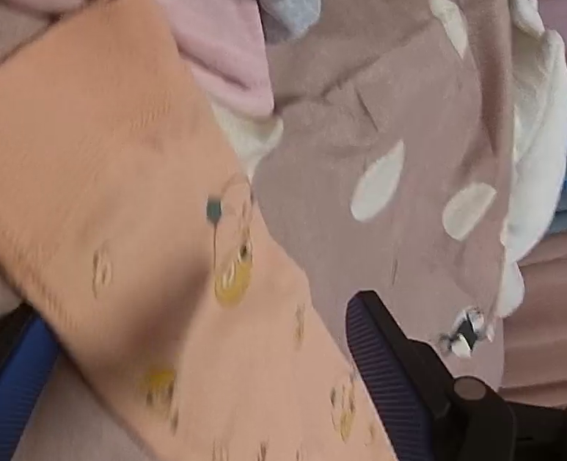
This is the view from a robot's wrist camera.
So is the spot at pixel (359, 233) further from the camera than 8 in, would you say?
Yes

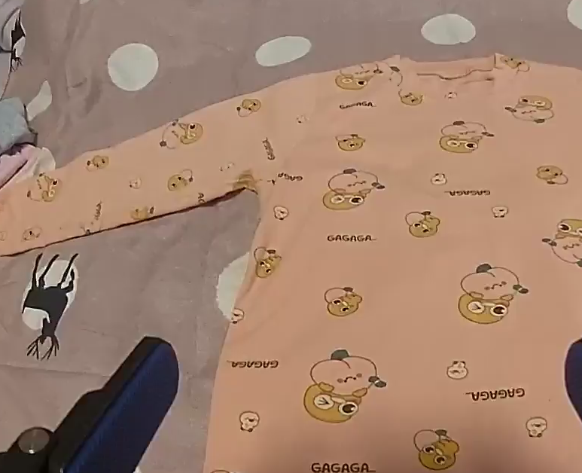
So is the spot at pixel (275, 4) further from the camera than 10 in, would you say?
Yes

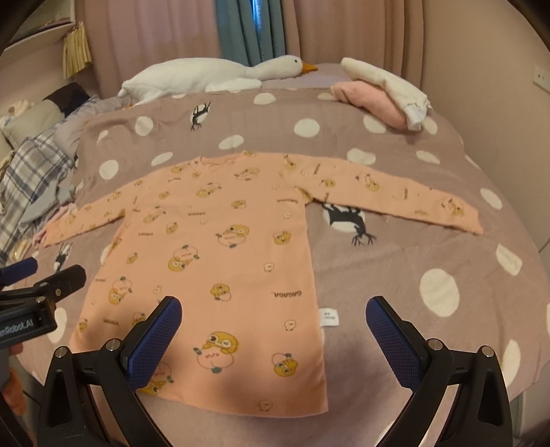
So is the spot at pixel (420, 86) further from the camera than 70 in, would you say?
No

